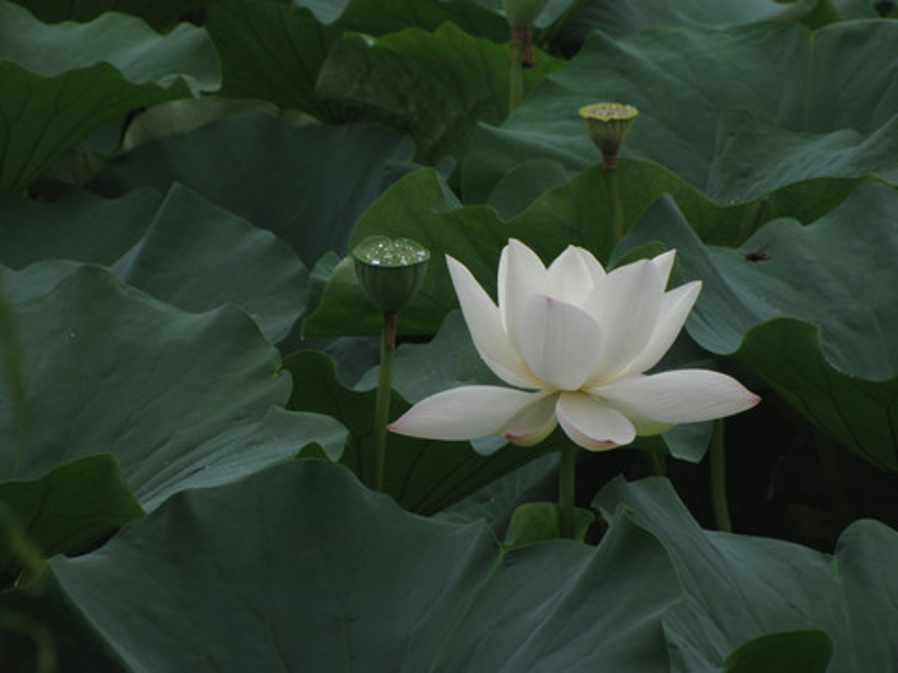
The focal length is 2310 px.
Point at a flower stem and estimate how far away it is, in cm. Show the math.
Pixel: (384, 397)
Opposite edges: (376, 490), (390, 311)
Span in pixels = sqrt((390 - 376)^2 + (490 - 311)^2) = 180 px
Physical span: about 12.2 cm
Depth = focal length * physical span / span in pixels = 2310 * 12.2 / 180 = 156.6 cm
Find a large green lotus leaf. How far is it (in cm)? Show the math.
Pixel: (274, 174)
Opposite edges: (109, 167), (390, 182)
Span in pixels = sqrt((390 - 109)^2 + (182 - 167)^2) = 281 px
Physical span: about 28.4 cm
Depth = focal length * physical span / span in pixels = 2310 * 28.4 / 281 = 233.5 cm
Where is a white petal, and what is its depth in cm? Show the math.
Pixel: (678, 395)
Opposite edges: (590, 393), (760, 399)
Span in pixels = sqrt((760 - 590)^2 + (399 - 393)^2) = 170 px
Physical span: about 10.5 cm
Depth = focal length * physical span / span in pixels = 2310 * 10.5 / 170 = 142.7 cm
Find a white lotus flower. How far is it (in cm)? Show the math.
Pixel: (573, 356)
Opposite edges: (390, 427), (756, 397)
Span in pixels = sqrt((756 - 390)^2 + (427 - 397)^2) = 367 px
Physical span: about 22.9 cm
Depth = focal length * physical span / span in pixels = 2310 * 22.9 / 367 = 144.1 cm
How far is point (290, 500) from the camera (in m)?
1.51
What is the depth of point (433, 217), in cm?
192.4
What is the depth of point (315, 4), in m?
2.50
